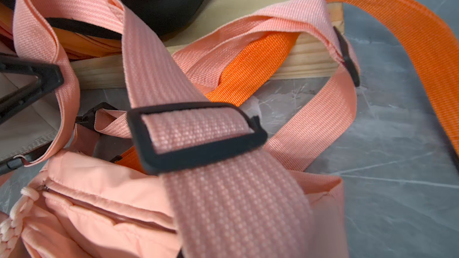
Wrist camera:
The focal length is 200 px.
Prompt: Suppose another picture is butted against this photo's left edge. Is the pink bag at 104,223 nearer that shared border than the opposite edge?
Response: Yes

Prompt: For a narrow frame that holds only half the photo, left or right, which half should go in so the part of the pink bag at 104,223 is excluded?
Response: Right

